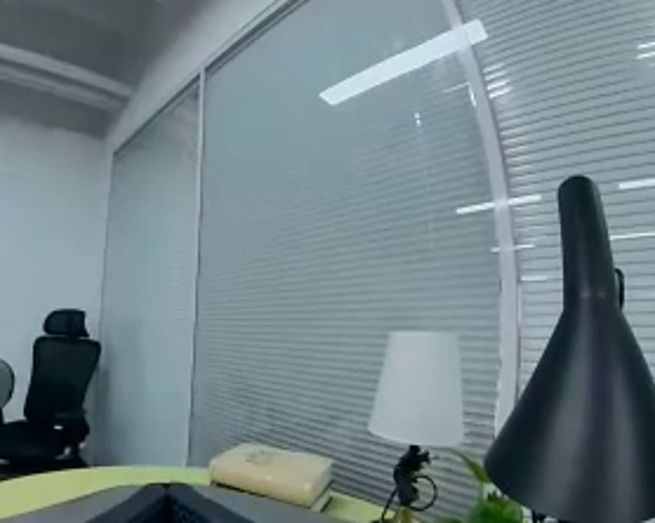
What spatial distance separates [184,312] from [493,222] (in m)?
1.19

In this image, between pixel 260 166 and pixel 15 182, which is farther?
pixel 15 182

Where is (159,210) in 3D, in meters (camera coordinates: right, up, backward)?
(-0.858, 0.288, -1.726)

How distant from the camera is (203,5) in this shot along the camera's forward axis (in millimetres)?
1767

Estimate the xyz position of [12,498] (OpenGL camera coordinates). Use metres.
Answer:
(-0.547, -0.459, -0.395)

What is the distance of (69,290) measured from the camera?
192.3cm

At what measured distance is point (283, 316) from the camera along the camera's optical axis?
3.762 feet

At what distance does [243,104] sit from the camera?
1.44m

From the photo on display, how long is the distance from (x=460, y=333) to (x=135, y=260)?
1680 millimetres

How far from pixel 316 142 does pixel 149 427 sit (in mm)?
1489

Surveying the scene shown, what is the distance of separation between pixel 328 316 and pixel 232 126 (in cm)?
93.5

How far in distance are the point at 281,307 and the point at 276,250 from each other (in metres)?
0.19

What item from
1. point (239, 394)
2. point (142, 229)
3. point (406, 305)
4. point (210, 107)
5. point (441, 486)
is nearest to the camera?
point (441, 486)

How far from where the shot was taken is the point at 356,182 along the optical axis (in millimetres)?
1086

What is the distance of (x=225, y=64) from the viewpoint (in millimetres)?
1578

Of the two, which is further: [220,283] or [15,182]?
[15,182]

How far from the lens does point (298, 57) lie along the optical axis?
1.30 meters

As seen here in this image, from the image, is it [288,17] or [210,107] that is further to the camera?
[210,107]

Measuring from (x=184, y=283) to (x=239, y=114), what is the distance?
2.557 ft

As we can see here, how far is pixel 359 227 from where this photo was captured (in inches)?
41.58

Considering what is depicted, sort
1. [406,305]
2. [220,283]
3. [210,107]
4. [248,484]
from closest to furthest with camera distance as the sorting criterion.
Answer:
[248,484] → [406,305] → [220,283] → [210,107]

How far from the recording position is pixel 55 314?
5.625 ft

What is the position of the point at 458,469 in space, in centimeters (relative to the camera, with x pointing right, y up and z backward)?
(32.2, -44.2, -76.5)
